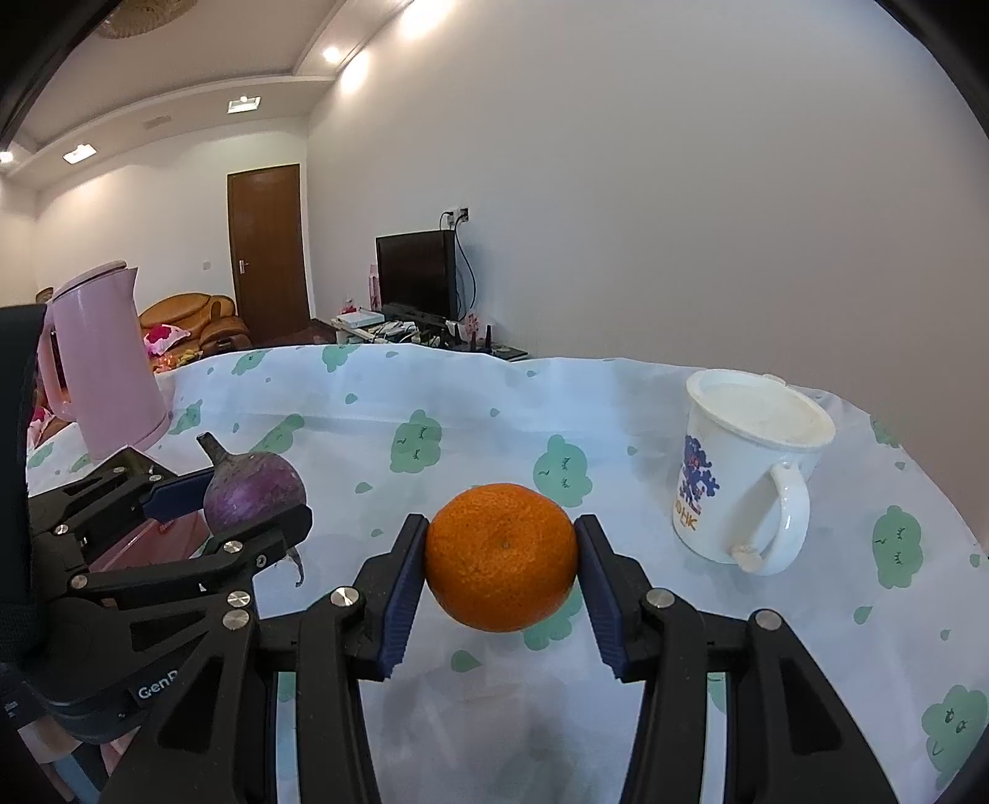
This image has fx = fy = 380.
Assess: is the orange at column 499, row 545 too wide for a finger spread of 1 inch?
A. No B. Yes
B

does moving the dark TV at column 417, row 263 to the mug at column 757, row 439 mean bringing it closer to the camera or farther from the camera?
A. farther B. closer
B

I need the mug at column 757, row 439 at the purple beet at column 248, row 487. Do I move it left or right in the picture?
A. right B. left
B

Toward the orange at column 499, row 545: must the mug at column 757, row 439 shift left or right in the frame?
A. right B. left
B

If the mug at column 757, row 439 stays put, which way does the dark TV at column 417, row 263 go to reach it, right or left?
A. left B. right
B

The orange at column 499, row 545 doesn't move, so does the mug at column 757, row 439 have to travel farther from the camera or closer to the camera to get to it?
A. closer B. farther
A

